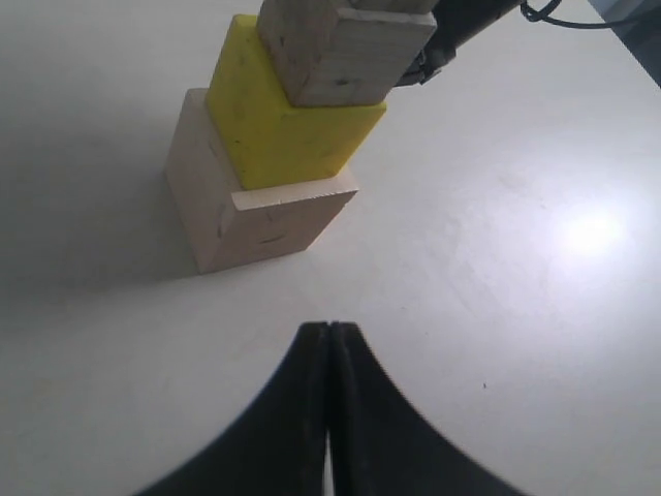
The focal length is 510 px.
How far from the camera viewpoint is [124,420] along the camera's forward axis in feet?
0.860

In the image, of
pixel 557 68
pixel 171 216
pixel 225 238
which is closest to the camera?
pixel 225 238

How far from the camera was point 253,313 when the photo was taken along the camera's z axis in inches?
12.62

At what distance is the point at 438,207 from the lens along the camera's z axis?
1.459 ft

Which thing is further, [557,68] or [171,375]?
[557,68]

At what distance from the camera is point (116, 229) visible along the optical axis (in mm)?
310

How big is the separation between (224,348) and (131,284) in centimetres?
6.6

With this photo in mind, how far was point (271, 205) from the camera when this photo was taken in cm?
26.5

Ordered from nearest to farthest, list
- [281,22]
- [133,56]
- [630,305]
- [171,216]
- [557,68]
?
[281,22] < [171,216] < [133,56] < [630,305] < [557,68]

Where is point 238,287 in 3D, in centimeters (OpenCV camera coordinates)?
(-5.8, 4.0, 32.5)

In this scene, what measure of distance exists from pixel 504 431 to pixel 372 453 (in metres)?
0.333

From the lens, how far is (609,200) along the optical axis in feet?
1.869

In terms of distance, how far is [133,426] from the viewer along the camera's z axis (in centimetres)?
26.3

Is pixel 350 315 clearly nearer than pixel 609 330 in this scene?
Yes

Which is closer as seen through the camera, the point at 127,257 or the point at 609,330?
the point at 127,257

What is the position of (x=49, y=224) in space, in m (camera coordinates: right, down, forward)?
(-0.160, 0.000, 0.294)

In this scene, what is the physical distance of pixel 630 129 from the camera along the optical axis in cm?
67.8

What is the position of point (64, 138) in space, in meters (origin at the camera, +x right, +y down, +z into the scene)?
(-0.167, -0.055, 0.324)

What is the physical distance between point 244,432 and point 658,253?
0.613 meters

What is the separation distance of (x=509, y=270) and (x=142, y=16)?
1.209ft

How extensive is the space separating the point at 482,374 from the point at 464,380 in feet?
0.063

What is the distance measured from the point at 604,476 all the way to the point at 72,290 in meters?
0.387

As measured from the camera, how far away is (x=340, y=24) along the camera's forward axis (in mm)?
185
